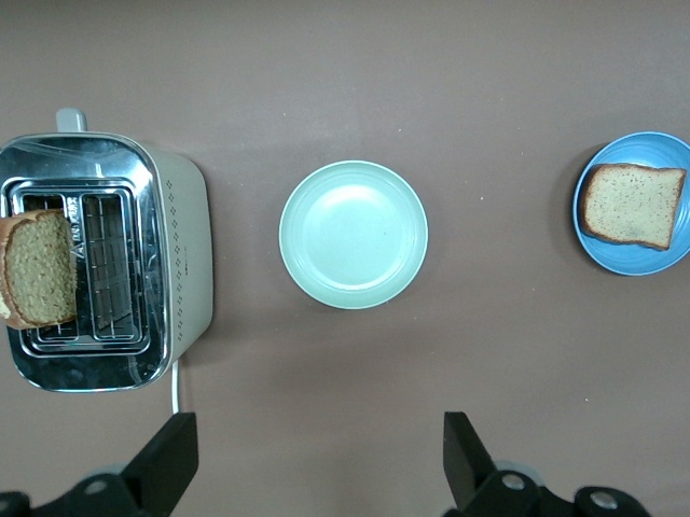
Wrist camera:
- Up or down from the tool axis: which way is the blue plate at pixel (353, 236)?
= up
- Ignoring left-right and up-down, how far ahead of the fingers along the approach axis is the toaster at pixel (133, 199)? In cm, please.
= 23.2
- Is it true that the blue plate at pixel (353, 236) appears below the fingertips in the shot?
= no
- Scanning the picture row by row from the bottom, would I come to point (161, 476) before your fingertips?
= yes
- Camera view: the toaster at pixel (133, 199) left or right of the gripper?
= left
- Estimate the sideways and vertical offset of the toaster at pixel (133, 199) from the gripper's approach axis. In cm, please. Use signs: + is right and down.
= (-19.0, -10.1)
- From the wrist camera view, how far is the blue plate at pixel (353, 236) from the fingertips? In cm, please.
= 42.4
